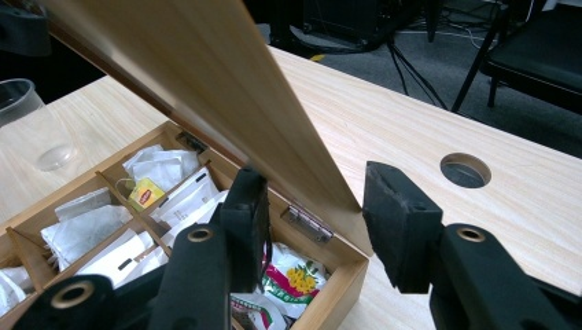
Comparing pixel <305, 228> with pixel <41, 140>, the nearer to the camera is pixel <305, 228>.
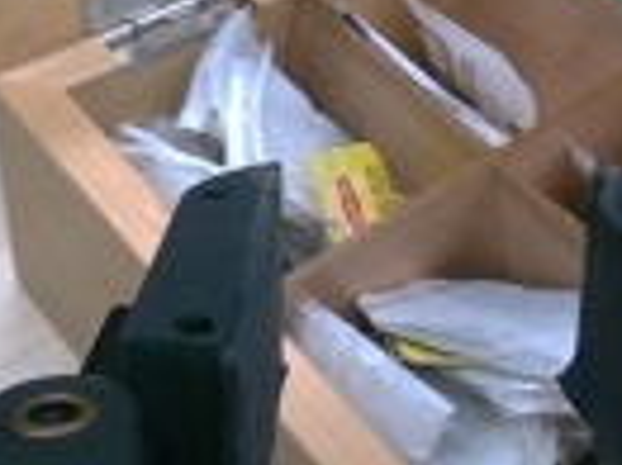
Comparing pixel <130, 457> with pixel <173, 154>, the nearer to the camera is pixel <130, 457>.
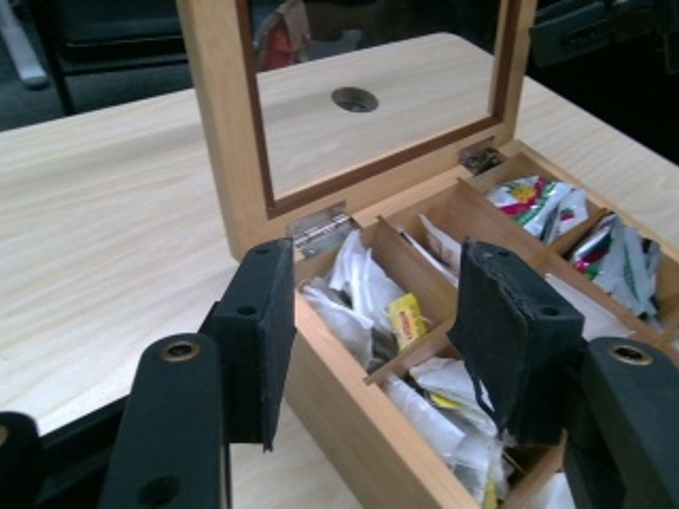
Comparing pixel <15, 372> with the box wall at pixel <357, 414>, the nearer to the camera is the box wall at pixel <357, 414>.
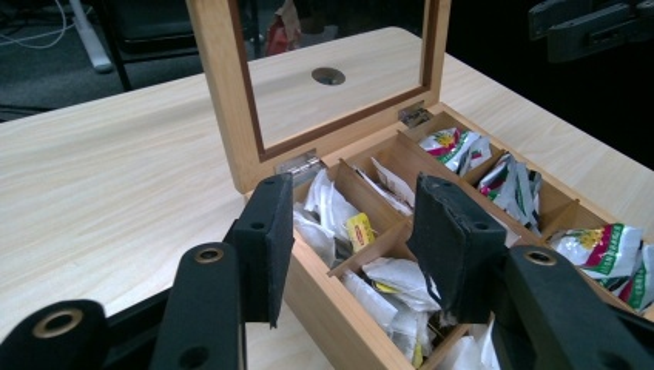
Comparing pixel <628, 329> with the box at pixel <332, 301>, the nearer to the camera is pixel <628, 329>.
